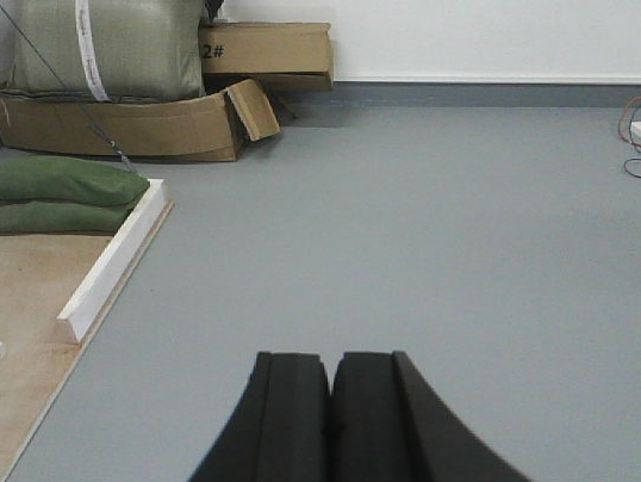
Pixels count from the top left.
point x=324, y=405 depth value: 121 mm
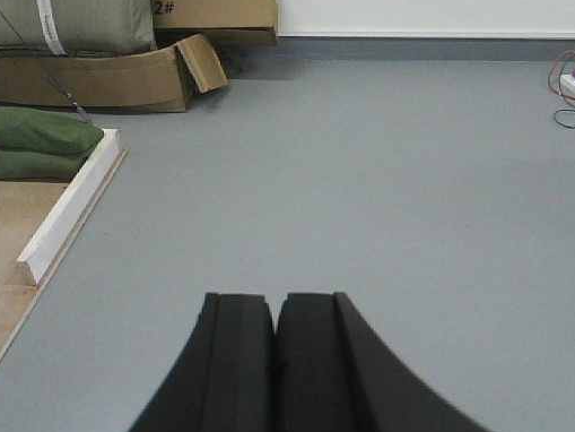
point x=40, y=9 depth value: 1899 mm
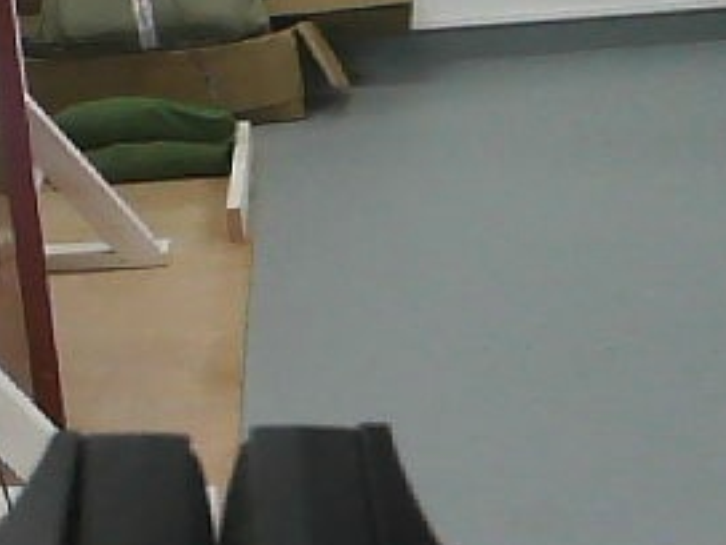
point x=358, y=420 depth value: 2031 mm
